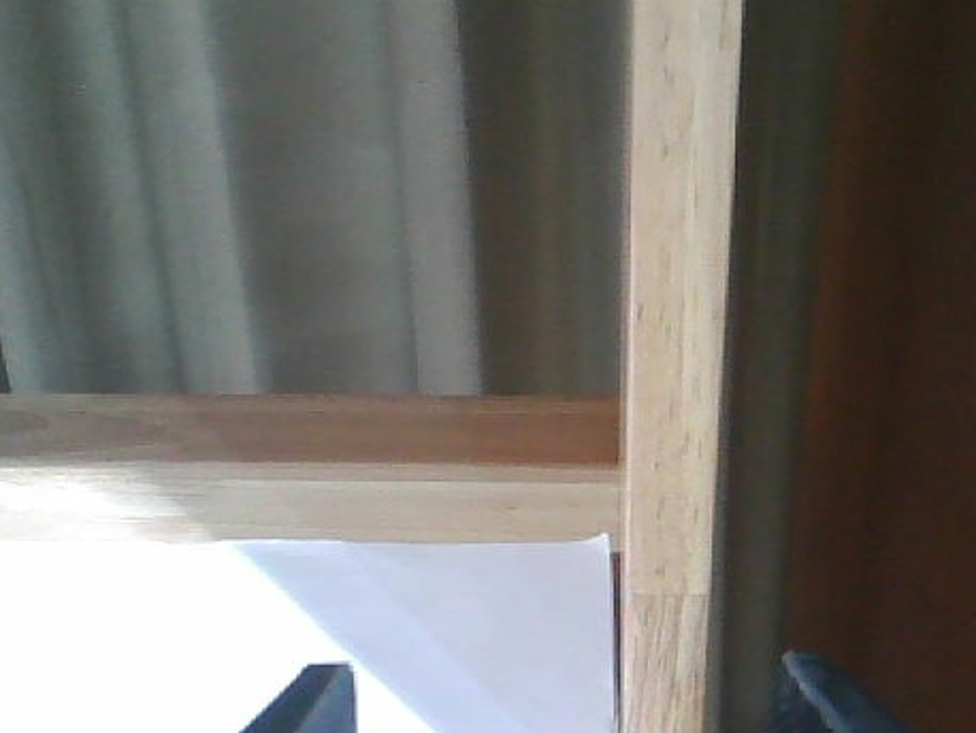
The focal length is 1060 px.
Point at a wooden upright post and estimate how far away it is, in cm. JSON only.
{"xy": [678, 422], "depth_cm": 18.0}
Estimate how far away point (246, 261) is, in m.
0.586
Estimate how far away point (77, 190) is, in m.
0.571
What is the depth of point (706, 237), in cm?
16.6
